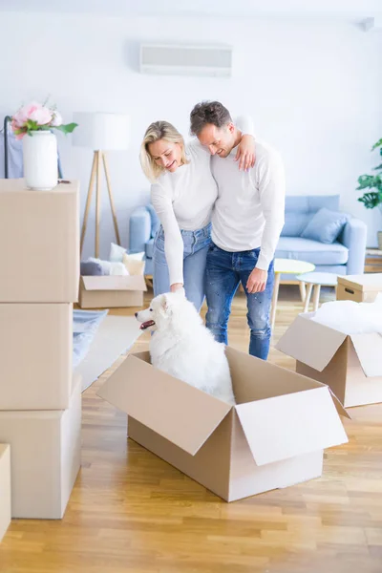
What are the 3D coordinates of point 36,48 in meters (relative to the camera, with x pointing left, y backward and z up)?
(1.34, -6.07, 2.07)

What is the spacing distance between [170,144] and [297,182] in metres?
3.91

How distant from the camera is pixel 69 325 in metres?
2.14

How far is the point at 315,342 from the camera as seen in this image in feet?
10.5

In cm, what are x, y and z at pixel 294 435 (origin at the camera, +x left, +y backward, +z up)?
(-34, -229, -49)

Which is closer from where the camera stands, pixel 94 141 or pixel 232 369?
pixel 232 369

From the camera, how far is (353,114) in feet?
20.7

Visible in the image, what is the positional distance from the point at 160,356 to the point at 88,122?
3403 mm

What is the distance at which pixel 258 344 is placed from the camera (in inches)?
120

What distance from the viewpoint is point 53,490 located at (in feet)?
7.23

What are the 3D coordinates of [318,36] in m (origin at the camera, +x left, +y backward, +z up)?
(-1.12, -6.14, 2.20)

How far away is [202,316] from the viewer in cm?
499

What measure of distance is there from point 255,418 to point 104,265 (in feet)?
10.3

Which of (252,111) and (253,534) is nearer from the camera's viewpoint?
(253,534)

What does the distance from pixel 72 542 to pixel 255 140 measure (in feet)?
5.36

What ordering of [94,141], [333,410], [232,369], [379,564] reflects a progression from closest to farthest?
[379,564]
[333,410]
[232,369]
[94,141]

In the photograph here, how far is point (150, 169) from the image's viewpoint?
2.72m

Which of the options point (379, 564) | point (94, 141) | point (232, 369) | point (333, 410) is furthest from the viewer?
point (94, 141)

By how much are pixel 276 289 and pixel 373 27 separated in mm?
2745

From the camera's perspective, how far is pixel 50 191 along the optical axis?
2.05 metres

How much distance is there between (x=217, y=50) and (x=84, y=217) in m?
1.86

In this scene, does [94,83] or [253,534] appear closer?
[253,534]

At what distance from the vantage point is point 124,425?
2990 mm
